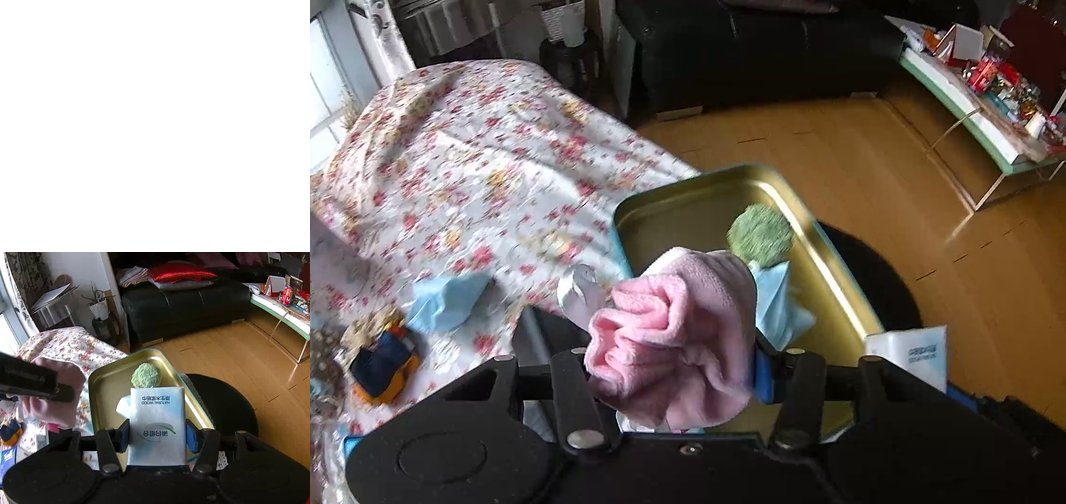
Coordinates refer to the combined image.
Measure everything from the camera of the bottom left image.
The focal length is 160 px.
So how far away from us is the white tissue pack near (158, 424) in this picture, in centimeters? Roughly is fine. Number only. 12
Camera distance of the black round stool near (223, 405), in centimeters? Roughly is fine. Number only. 38
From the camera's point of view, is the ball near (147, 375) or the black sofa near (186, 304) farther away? black sofa
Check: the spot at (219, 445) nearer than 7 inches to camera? Yes
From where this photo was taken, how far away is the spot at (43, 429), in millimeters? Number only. 307
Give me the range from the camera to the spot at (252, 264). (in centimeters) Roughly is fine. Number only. 169
